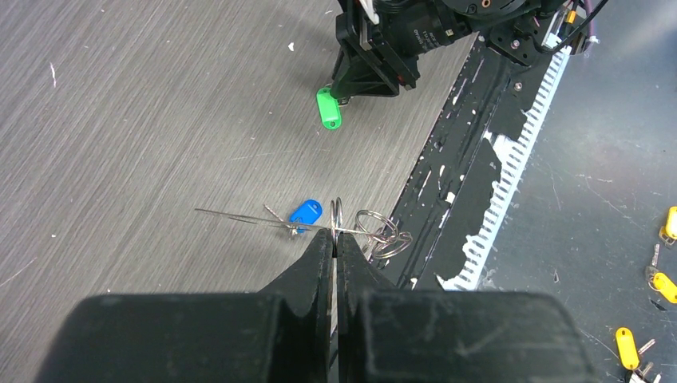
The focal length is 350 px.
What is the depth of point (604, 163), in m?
0.455
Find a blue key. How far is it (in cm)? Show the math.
Pixel: (306, 215)
Opposite edges: (299, 222), (318, 202)
Span in the image = √((318 - 299)² + (222 - 202)²) = 28 px
Real span ≈ 3.0 cm
Distance = focal length × real span / span in the image = 350 × 3.0 / 28 = 37.5 cm
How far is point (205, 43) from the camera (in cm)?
37.4
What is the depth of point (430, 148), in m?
0.411
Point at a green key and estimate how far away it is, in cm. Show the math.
Pixel: (327, 104)
Opposite edges: (324, 88), (334, 129)
Span in the image = √((334 - 324)² + (129 - 88)²) = 42 px
Real span ≈ 4.8 cm
Distance = focal length × real span / span in the image = 350 × 4.8 / 42 = 40.0 cm
